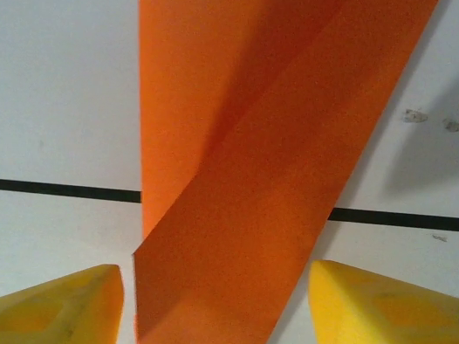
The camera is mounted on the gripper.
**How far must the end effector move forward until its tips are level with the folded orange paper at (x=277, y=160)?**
1.5 cm.

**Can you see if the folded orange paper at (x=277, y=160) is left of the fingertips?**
Nope.

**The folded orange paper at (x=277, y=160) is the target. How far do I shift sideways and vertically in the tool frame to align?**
1.7 cm right, 2.9 cm up.

